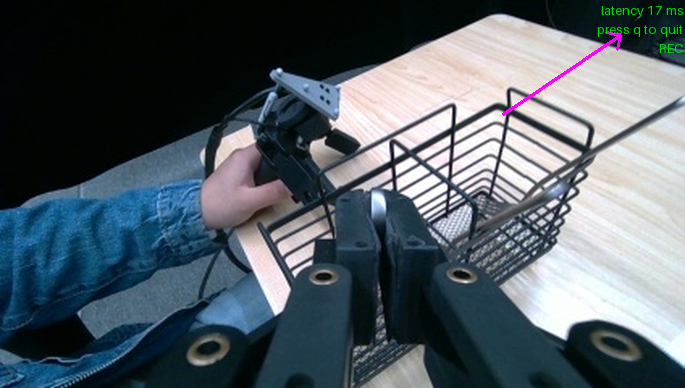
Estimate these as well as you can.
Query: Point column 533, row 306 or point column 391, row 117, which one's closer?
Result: point column 533, row 306
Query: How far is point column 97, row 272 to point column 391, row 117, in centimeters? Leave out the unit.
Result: 38.9
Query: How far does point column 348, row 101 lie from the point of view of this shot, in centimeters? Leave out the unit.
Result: 53.2
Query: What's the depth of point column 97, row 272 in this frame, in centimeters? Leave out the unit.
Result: 34.6
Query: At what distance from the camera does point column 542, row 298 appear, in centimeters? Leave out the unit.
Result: 28.8
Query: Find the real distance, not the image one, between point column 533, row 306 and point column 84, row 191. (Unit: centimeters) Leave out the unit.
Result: 167.1
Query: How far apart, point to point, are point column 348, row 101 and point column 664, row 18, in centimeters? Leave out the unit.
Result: 157.1
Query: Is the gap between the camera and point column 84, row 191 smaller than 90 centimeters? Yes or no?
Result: no
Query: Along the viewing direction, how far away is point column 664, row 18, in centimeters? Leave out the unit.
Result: 134.7
